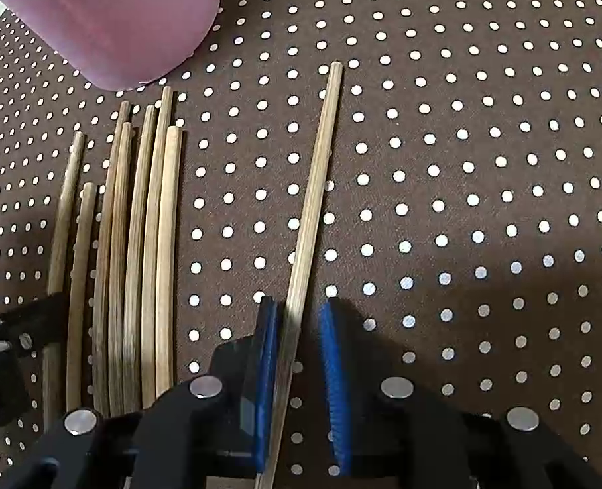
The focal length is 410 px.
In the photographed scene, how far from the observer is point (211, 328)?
0.417 feet

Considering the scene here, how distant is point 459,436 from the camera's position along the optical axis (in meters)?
0.064

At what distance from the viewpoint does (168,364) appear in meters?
0.126

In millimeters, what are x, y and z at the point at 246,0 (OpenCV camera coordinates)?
(-24, -106, 154)

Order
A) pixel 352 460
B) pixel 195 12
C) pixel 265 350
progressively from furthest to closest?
pixel 195 12
pixel 265 350
pixel 352 460

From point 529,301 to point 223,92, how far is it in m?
0.129

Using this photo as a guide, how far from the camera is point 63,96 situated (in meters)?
0.167

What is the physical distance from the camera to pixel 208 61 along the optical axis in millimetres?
150

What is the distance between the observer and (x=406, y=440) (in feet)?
0.219

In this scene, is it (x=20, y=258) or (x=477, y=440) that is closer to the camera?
(x=477, y=440)

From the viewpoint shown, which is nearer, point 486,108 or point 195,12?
point 486,108

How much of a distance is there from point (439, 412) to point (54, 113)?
0.200 metres

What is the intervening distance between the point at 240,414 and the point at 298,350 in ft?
0.162

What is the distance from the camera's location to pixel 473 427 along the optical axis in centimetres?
7.0

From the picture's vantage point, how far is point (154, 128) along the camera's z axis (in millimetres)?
148

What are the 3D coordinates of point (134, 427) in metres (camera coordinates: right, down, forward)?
(-0.032, 0.036, 0.069)
